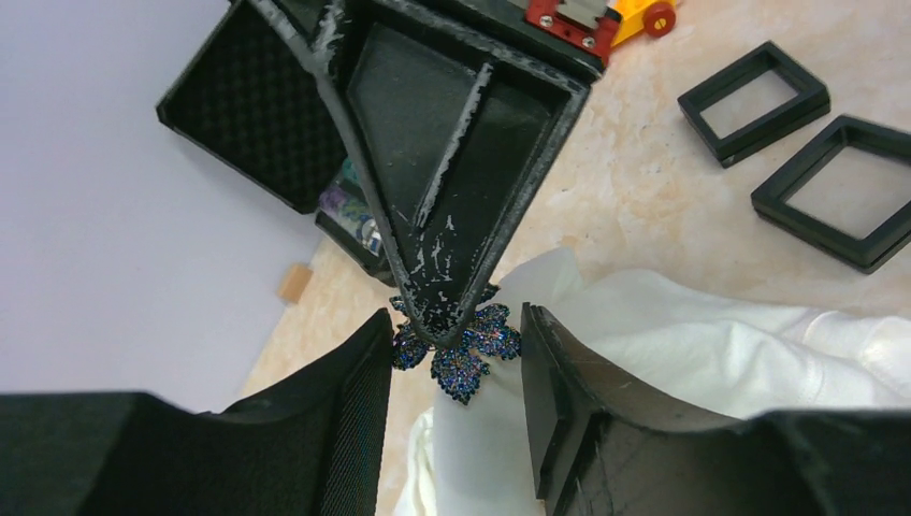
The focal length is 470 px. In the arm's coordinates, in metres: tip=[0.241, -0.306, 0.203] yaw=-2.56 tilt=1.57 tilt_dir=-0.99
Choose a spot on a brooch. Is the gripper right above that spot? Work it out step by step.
Brooch: at (491, 339)
Where the gripper would land: (463, 318)
Offset right in the picture: about 0.009 m
Offset up in the picture: about -0.010 m
Picture right, in the arm's axes = (cos(yaw), sin(yaw)) = (cos(-2.56), sin(-2.56)) = (-0.836, -0.549)
Picture up, in the arm's axes = (-sin(yaw), cos(yaw)) = (0.549, -0.836)
Move = offset right * picture right + offset up * picture up = 0.009 * (-0.836, -0.549) + (-0.010) * (0.549, -0.836) = (-0.013, 0.003) m
New position = tip + move = (0.241, -0.306) + (-0.013, 0.003) = (0.228, -0.303) m
Length of the move = sqrt((-0.013)^2 + 0.003^2) = 0.013 m
Lined up (within 0.02 m)? 0.013 < 0.02, so yes
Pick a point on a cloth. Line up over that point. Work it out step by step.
Cloth: at (741, 357)
Where the gripper would land: (463, 318)
Offset right in the picture: about 0.054 m
Offset up in the picture: about 0.024 m (as if seen from straight overhead; perspective puts the point's pixel below the landing spot)
Picture right, in the arm's axes = (cos(yaw), sin(yaw)) = (cos(-2.56), sin(-2.56)) = (-0.836, -0.549)
Picture up, in the arm's axes = (-sin(yaw), cos(yaw)) = (0.549, -0.836)
Move = offset right * picture right + offset up * picture up = 0.054 * (-0.836, -0.549) + 0.024 * (0.549, -0.836) = (-0.032, -0.050) m
New position = tip + move = (0.241, -0.306) + (-0.032, -0.050) = (0.209, -0.356) m
Length of the move = sqrt((-0.032)^2 + (-0.050)^2) = 0.059 m
Lined up already (within 0.02 m)? 0.059 >= 0.02, so no
